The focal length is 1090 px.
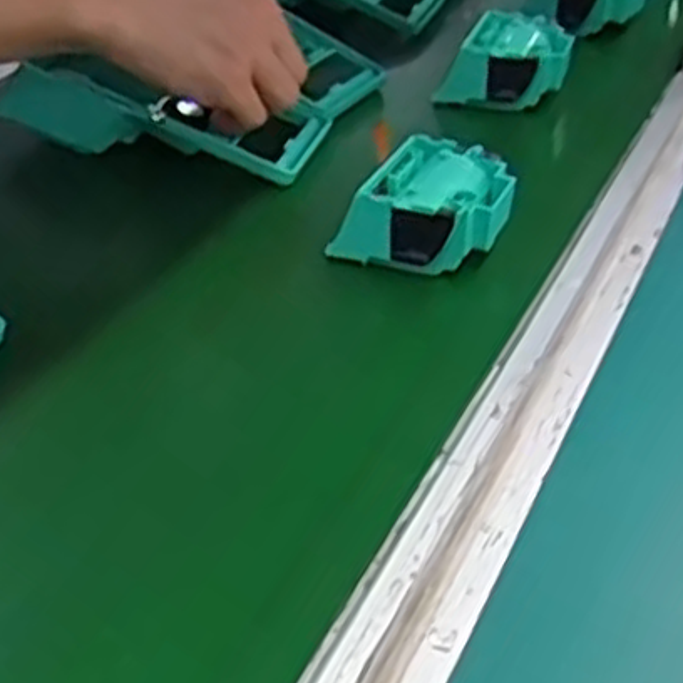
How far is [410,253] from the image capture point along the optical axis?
520mm

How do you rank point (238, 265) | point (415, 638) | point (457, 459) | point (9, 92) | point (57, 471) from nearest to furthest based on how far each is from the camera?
point (415, 638)
point (457, 459)
point (9, 92)
point (238, 265)
point (57, 471)

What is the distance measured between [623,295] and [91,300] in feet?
1.204

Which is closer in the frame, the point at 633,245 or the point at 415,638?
the point at 415,638

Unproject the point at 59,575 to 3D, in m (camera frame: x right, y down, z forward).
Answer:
(-0.204, 0.169, 0.796)

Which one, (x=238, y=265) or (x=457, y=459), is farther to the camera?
(x=238, y=265)

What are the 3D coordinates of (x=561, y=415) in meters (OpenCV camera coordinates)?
(0.088, 0.030, 0.436)

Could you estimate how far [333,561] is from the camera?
80.6cm

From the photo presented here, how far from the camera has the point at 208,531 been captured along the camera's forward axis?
2.620 feet

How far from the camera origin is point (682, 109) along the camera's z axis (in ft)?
2.250

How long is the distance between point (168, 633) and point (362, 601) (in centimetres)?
48.7

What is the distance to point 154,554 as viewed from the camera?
2.642 feet

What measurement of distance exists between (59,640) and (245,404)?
22.7 cm

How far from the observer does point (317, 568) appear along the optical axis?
807mm

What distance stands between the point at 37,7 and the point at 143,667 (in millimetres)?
494

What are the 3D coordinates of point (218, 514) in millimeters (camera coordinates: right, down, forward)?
(-89, 125, 794)

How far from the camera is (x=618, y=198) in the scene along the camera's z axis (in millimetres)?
584

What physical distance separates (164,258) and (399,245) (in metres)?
0.227

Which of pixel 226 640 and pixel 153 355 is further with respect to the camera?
pixel 226 640

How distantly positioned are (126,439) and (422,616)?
1.489ft

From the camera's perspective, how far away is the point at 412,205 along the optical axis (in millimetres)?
508

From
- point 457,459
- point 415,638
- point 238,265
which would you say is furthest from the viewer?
point 238,265

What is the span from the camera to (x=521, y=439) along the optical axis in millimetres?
428
